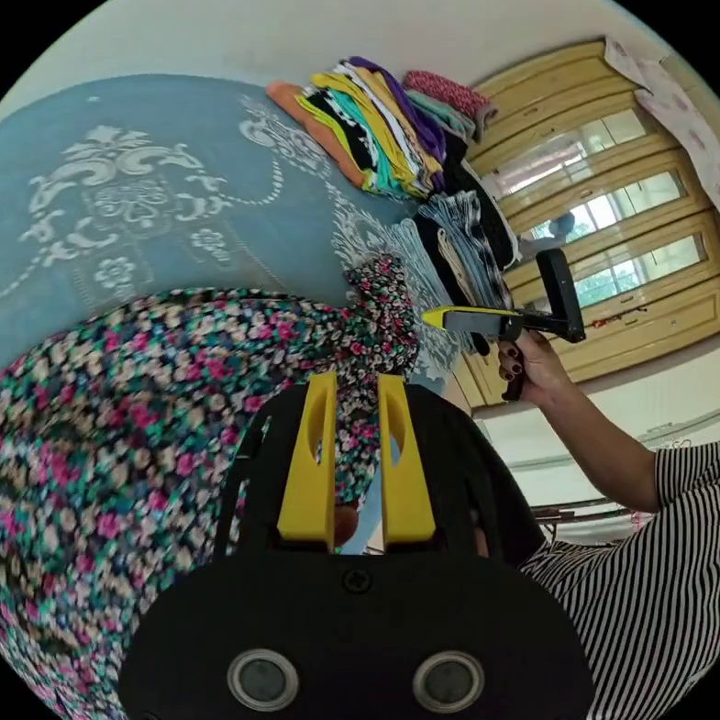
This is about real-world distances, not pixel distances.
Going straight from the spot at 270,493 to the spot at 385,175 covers 0.669 metres.
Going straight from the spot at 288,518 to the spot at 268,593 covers 0.023 metres.
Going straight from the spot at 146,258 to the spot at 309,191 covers 0.349 metres.
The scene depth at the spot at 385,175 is 0.528 metres.
